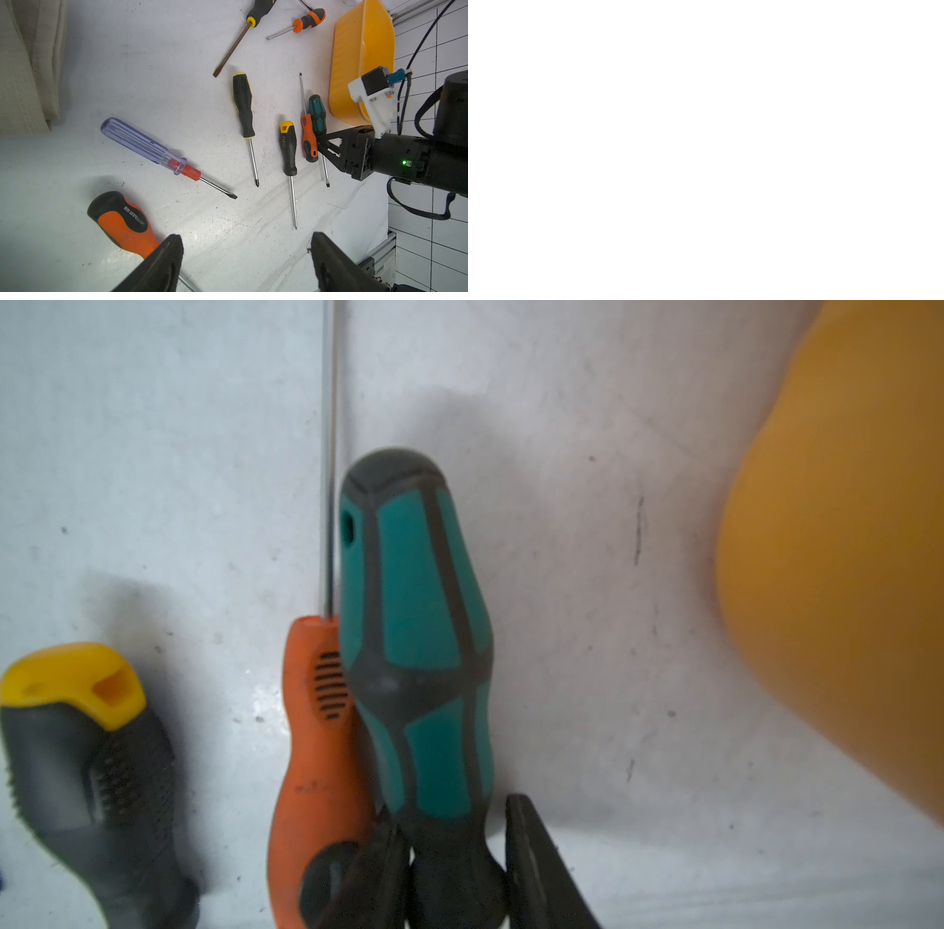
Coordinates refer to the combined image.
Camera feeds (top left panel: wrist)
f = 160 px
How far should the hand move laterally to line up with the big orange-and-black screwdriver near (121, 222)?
Best guess: 10.5 cm to the left.

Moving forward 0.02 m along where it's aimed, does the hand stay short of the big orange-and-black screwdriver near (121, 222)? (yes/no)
Yes.

